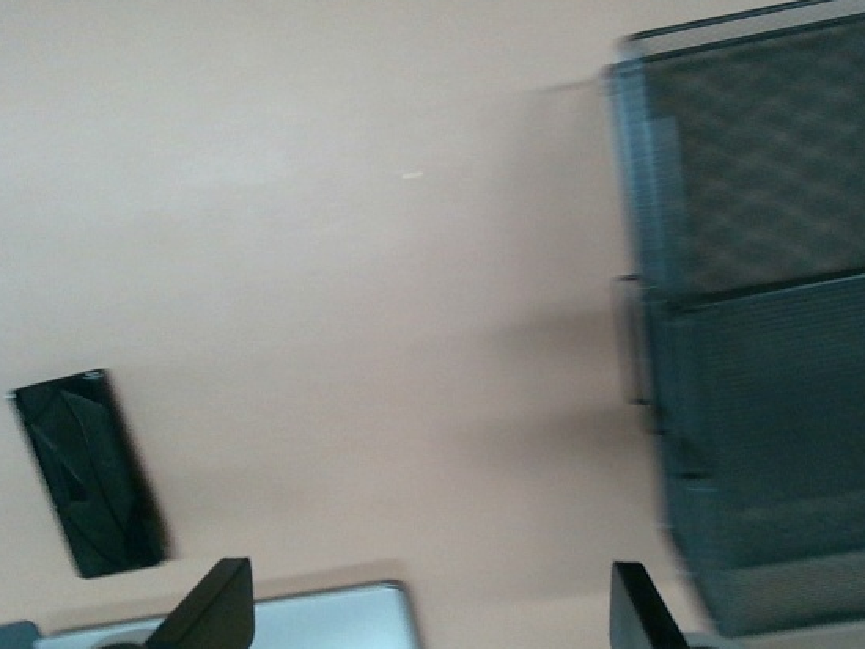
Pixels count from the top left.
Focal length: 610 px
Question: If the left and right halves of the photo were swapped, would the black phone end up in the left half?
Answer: no

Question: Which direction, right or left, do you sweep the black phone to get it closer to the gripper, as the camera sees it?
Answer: right

